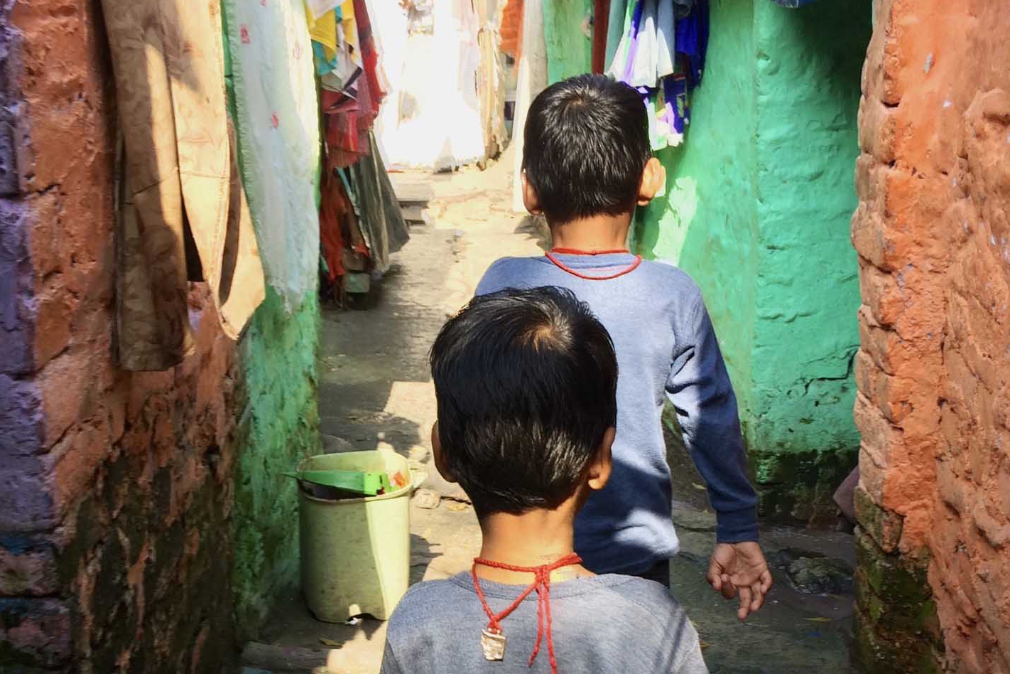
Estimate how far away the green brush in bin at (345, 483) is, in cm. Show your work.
Edge pixels: (297, 480), (402, 485)
Physical size ≈ 36.8 cm
Size in pixels = √((402 − 297)² + (485 − 480)²) = 105 px
Focal length ≈ 1200 px
Distance from the camera = focal length × physical size / size in pixels = 1200 × 36.8 / 105 = 420.6 cm
